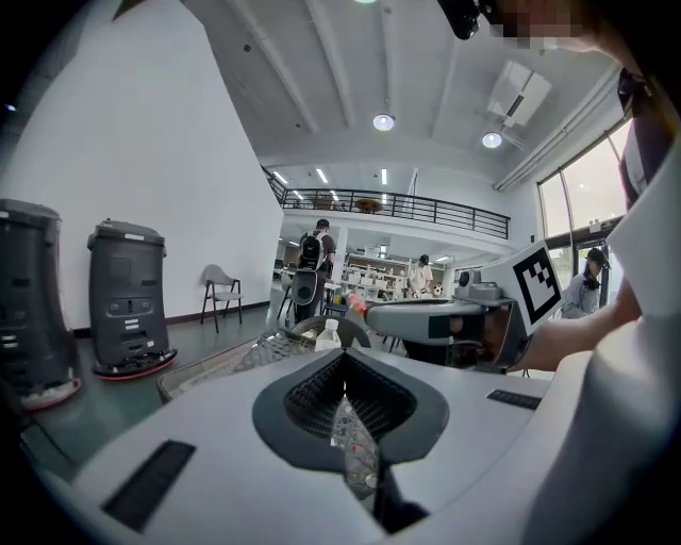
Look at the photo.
Give me the direct distance from the spot at pixel [480, 257] to the spot at pixel [446, 186]. Give it in centimeters.
311 centimetres or so.
What is the distance between the camera and the spot at pixel [479, 212] in centimeters?
I'd say 402 centimetres.
Give the range difference of the spot at pixel [434, 227] relative to the spot at pixel [223, 281]. Give it in centimeters.
Looks like 213 centimetres.
